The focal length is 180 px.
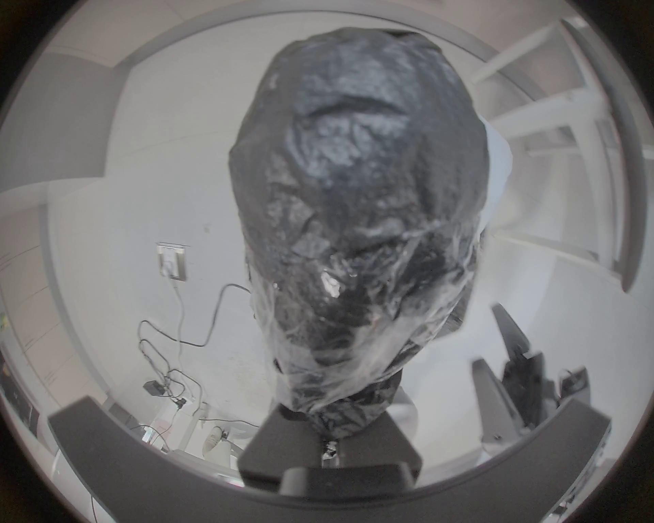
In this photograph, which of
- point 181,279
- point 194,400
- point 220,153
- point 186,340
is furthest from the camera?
point 194,400

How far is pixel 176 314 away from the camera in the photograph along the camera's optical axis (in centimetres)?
50.6

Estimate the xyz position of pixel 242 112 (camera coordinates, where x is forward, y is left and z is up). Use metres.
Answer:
(0.340, 0.216, 0.381)

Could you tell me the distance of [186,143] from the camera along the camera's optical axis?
1.153 feet

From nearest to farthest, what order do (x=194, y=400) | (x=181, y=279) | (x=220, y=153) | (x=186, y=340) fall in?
(x=220, y=153) < (x=181, y=279) < (x=186, y=340) < (x=194, y=400)

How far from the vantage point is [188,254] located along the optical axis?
44.3cm

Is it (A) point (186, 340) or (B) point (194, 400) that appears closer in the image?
(A) point (186, 340)

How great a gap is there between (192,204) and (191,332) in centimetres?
46.0

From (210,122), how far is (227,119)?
2.12 inches

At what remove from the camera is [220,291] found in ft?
1.567

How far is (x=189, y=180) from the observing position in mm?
383

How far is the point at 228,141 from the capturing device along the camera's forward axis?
36.0cm

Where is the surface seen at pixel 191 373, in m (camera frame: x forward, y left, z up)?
(0.603, 0.626, -0.522)

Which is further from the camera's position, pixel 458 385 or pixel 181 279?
pixel 458 385

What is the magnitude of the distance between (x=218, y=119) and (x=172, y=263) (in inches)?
17.64

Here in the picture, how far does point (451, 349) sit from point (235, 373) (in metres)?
0.875

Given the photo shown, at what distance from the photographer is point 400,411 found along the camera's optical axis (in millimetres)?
342

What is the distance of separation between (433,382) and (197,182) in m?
1.170

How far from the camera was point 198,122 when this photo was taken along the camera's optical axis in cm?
33.6

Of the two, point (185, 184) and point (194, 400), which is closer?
point (185, 184)

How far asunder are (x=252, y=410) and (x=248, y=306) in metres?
0.656

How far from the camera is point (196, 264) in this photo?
45.2cm

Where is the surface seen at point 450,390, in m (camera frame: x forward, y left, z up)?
(0.676, -0.656, -0.682)
